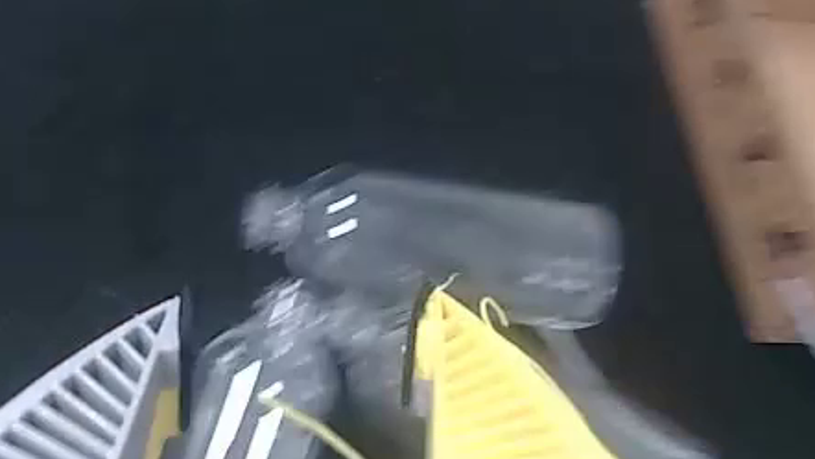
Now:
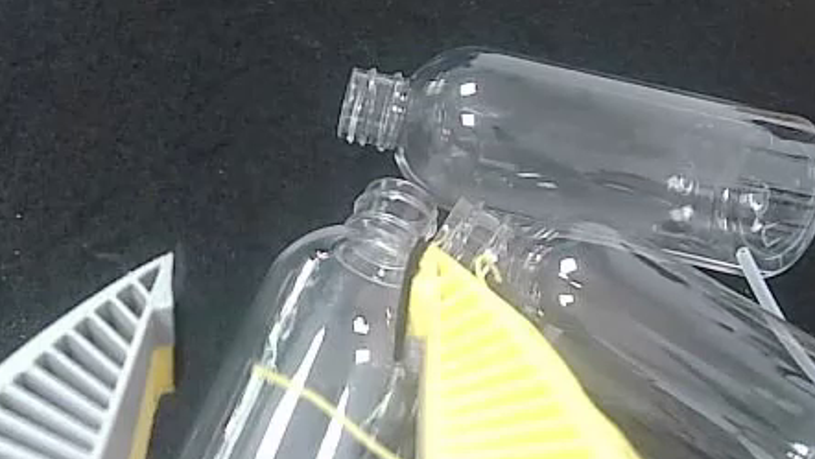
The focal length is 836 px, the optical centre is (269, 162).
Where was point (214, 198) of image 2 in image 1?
[174, 235]
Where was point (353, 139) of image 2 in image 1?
moved
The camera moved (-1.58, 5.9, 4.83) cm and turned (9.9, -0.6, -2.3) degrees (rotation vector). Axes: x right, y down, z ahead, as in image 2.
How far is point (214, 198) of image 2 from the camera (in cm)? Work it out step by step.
Same point in image 1: (174, 235)
Lens distortion: small
With the camera's turn undone = (174, 235) rotated by (-9.9, 0.6, 2.3) degrees = (174, 380)
Shift in y = 380 - 198 = 182 px
Pixels from centre = 380 - 162 = 218 px
Depth = (focal length * move down - pixels from centre * move ahead) / shift = (836 * 5.9 - 218 * 4.83) / 182 = (4932.4 - 1052.94) / 182 = 3879.46 / 182 = 21.3 cm
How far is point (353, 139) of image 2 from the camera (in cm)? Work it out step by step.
Same point in image 1: it moved, so can't triangulate
Estimated depth ~ 22.3 cm
